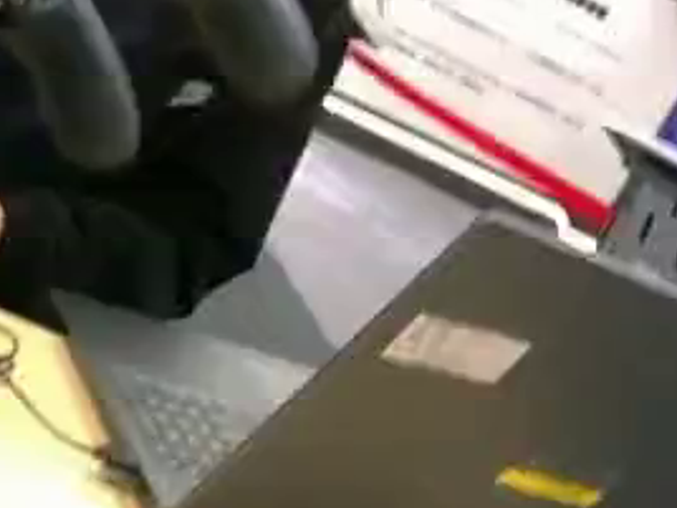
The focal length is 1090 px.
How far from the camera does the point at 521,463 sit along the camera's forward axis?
55.9 cm

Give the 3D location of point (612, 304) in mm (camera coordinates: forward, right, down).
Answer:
(476, 110, 20)

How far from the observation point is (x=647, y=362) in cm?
51.3

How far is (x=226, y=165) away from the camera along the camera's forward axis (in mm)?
946

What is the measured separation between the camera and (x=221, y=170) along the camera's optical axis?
946 mm

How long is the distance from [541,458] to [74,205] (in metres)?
0.450

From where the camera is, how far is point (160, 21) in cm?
87.9

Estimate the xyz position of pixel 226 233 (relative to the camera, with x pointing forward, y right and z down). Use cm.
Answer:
(97.0, -10.3, -1.9)

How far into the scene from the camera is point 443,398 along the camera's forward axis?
19.76 inches

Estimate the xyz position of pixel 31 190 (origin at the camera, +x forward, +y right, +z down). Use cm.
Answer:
(86.1, -25.2, -5.1)

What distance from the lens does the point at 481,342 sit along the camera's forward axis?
1.566 feet

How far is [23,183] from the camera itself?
88.3 cm

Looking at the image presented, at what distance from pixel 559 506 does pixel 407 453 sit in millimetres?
112

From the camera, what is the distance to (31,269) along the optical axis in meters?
0.790
